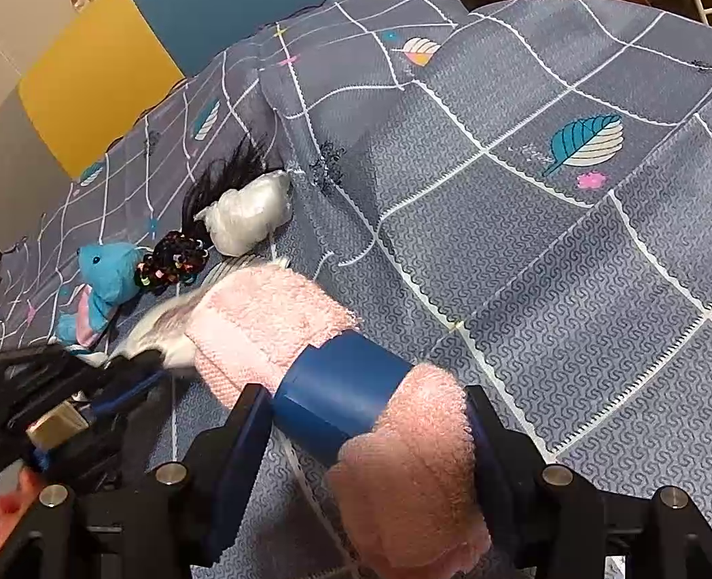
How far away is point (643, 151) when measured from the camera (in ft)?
0.690

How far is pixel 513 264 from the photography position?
212 millimetres

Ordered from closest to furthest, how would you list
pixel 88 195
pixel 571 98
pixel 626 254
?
pixel 626 254
pixel 571 98
pixel 88 195

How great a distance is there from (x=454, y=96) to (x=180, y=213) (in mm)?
361

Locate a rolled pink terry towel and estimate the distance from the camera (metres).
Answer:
[420, 475], 0.094 metres

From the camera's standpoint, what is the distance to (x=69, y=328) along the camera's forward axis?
1.203ft

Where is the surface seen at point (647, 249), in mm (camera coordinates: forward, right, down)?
(173, 147, -20)

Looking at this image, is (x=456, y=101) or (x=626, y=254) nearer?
(x=626, y=254)

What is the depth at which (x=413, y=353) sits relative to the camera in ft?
0.681

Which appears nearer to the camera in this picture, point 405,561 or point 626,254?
point 405,561

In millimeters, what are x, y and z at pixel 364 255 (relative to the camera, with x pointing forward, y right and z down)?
(262, 5, -21)

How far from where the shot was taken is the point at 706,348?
0.138 metres

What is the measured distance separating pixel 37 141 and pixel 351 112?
86.5 centimetres

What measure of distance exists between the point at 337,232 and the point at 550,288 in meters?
0.150

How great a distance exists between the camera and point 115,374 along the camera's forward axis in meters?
0.217

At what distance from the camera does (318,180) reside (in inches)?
12.69

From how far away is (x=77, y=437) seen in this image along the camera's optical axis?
0.200 meters

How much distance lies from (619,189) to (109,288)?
392 millimetres
